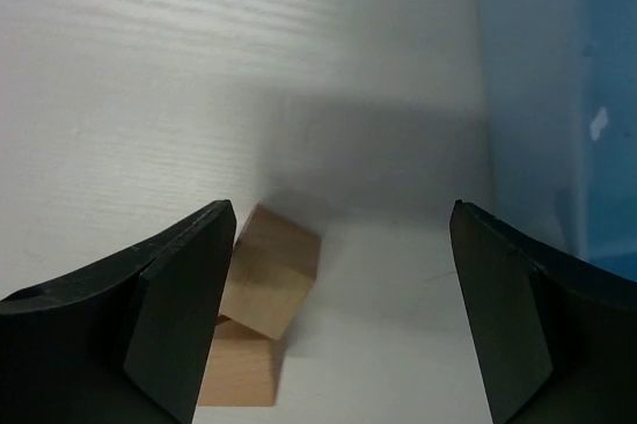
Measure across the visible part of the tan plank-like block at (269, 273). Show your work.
True span ~ 3.9 cm
Endpoints: (244, 324), (294, 225)
Apparent span = sqrt((294 - 244)**2 + (324 - 225)**2) = 111 px
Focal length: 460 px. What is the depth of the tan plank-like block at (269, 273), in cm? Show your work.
Depth = focal length * true span / apparent span = 460 * 3.9 / 111 = 16.2 cm
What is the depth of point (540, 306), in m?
0.080
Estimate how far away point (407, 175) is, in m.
0.173
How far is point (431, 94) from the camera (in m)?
0.164
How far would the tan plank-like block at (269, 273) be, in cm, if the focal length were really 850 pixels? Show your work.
Depth = focal length * true span / apparent span = 850 * 3.9 / 111 = 29.9 cm
